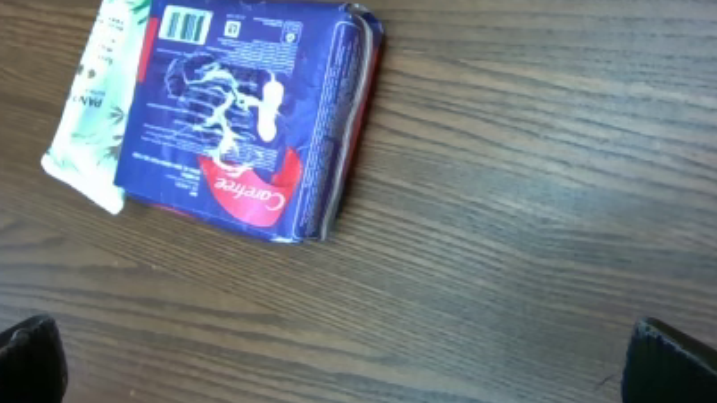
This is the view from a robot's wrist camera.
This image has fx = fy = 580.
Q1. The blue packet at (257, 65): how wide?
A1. 12.5 cm

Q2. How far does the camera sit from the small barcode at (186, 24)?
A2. 31.1 cm

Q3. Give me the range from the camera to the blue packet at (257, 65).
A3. 29.1 cm

